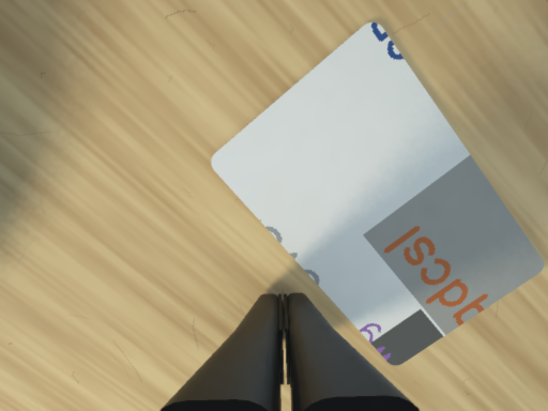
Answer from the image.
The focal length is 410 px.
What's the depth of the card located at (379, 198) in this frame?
Along the camera's viewing axis, the card located at (379, 198) is 11.2 cm out.
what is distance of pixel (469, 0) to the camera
Pixel (469, 0) appears at a camera distance of 9.8 cm.
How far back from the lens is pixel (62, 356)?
The camera is separated from pixel (62, 356) by 12.6 cm.
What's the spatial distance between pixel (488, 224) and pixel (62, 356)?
The distance from pixel (488, 224) to pixel (62, 356) is 13.1 cm.
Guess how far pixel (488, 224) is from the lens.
Pixel (488, 224) is at a depth of 11.5 cm.
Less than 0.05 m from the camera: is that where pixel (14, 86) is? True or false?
False.
